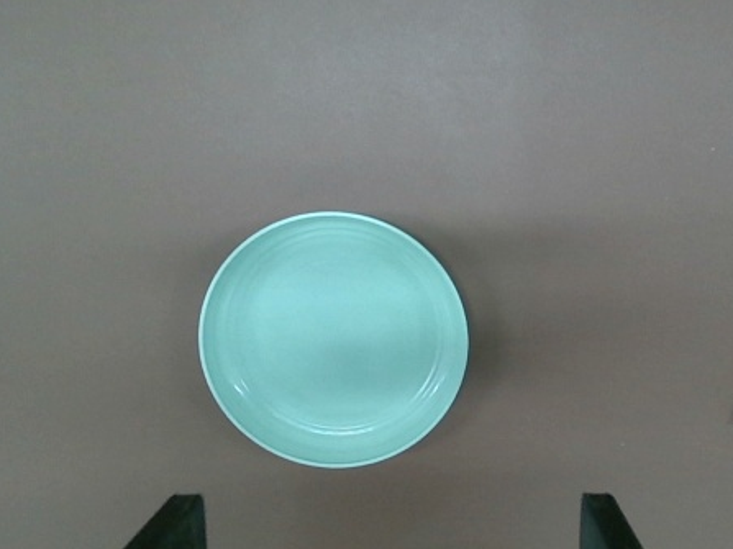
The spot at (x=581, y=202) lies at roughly 47 centimeters from the camera.
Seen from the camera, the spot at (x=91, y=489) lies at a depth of 54 centimeters.
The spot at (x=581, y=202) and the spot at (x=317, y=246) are 20 centimeters apart.
